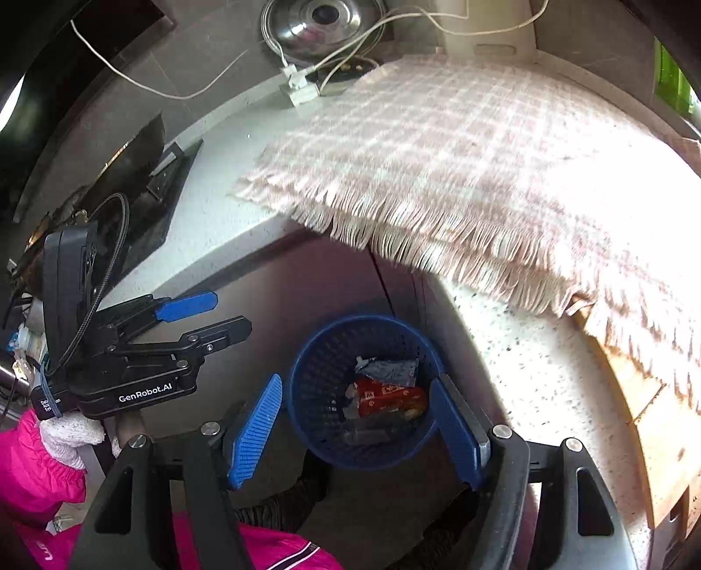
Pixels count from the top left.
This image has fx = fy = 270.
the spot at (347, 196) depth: 23.3cm
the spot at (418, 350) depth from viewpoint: 45.0cm
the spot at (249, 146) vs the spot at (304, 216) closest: the spot at (304, 216)
